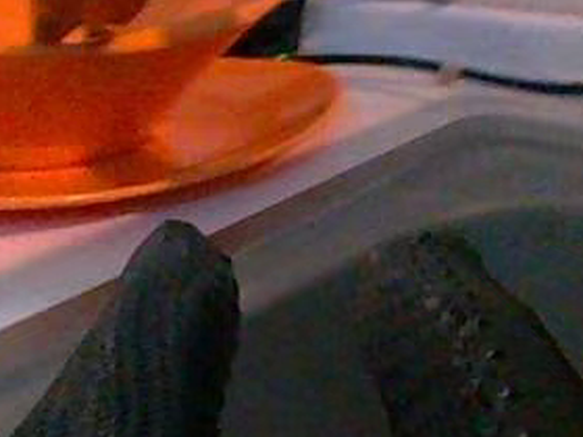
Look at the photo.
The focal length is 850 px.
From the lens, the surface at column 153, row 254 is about 0.097 metres away.
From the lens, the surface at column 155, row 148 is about 0.319 metres away.
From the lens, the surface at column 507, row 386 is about 0.070 metres away.
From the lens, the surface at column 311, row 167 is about 0.322 metres away.
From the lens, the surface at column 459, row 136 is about 0.349 metres away.
